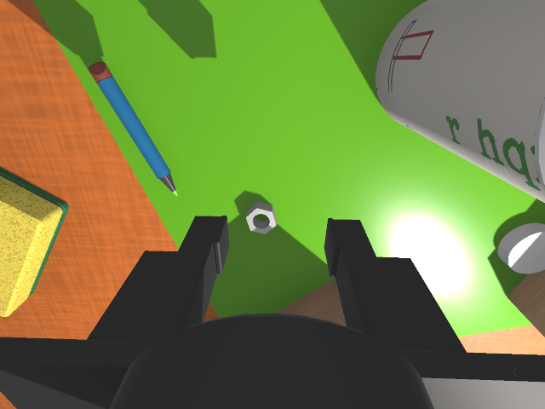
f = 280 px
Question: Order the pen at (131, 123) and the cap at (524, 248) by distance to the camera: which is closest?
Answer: pen

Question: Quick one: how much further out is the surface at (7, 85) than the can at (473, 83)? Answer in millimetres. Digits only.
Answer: 93

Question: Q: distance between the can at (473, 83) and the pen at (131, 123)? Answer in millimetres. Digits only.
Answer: 168

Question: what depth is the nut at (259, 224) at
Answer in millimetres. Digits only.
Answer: 203

